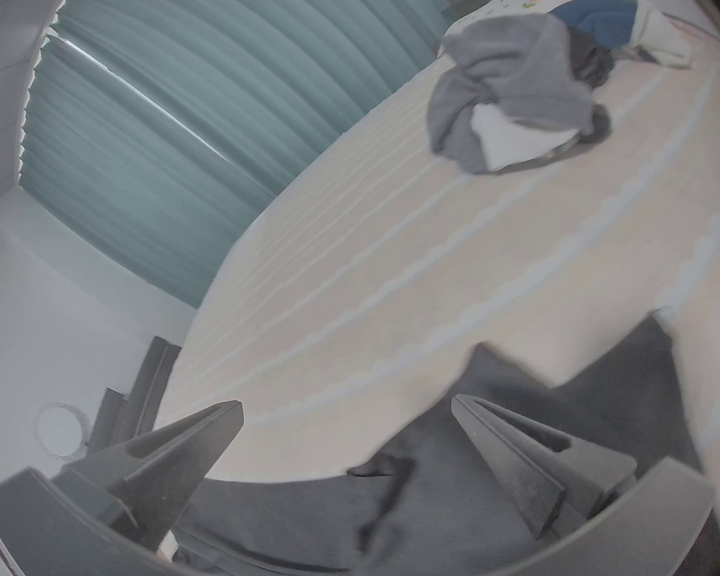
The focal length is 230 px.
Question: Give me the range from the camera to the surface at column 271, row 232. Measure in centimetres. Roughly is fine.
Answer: 73 cm

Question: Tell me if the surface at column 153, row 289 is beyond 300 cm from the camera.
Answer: nope

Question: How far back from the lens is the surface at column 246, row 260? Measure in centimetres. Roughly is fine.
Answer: 77 cm

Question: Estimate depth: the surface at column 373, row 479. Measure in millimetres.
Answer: 123 mm

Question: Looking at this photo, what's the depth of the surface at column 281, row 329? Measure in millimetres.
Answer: 331 mm

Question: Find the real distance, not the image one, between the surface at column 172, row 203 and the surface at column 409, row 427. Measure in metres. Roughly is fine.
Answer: 1.97 m

